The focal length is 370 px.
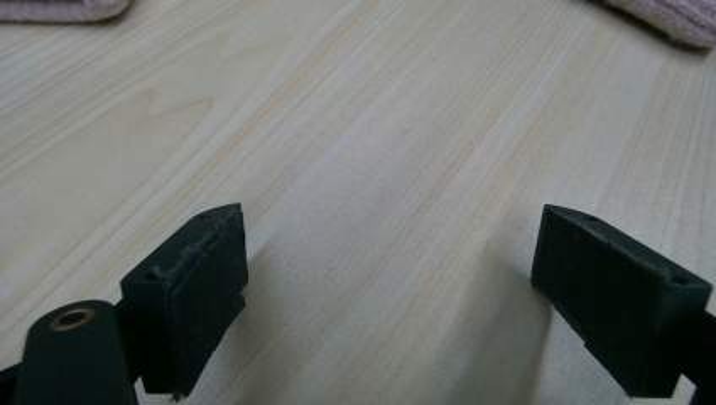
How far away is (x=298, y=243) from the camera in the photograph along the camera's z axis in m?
0.11

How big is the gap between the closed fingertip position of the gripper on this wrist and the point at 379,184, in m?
0.01

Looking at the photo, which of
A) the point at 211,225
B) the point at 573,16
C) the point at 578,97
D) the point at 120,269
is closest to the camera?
the point at 211,225

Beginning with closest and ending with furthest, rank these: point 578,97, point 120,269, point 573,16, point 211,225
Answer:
point 211,225
point 120,269
point 578,97
point 573,16

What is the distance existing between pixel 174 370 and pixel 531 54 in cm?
15.8

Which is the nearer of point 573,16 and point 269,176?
point 269,176

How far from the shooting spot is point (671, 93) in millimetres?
136

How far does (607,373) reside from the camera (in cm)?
9.2

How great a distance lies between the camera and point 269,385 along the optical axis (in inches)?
3.53

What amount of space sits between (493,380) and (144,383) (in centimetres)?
7.7

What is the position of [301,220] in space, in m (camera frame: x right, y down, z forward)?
(-0.017, 0.005, 0.111)

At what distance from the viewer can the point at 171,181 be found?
11.7 cm

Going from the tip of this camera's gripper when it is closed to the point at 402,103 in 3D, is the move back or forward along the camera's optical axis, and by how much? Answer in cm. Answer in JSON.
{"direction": "forward", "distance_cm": 2.0}

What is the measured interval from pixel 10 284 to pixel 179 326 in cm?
7.7

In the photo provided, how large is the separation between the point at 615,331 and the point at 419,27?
0.431 ft

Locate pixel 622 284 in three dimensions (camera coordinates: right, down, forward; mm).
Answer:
(48, 15, 66)

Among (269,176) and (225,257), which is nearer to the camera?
(225,257)

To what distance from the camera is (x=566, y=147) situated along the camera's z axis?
0.408ft

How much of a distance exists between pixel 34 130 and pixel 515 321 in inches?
6.58

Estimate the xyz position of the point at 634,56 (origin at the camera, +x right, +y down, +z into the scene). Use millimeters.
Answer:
(111, -59, 146)

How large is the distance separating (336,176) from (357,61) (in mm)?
54

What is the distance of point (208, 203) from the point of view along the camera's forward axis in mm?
113

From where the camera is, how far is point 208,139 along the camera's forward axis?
0.410 ft

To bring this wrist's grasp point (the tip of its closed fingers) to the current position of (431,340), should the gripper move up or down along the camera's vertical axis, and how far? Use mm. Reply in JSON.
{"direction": "down", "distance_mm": 28}

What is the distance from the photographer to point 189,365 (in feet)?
0.21

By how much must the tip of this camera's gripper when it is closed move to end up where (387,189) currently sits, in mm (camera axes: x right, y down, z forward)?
(0, -12, 3)

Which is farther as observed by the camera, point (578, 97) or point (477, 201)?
point (578, 97)
